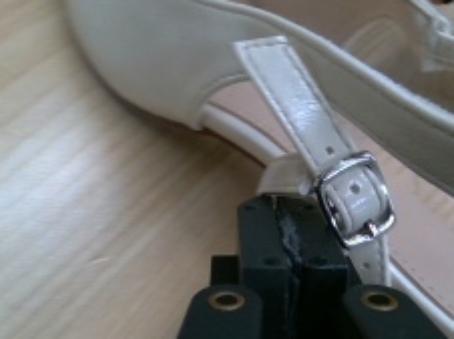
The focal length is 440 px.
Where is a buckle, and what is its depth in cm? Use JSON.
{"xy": [362, 159], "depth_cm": 9.4}
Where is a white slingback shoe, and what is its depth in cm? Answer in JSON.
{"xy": [169, 39], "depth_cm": 12.5}
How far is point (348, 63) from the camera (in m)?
0.089
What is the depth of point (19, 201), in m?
0.124
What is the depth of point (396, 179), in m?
0.195
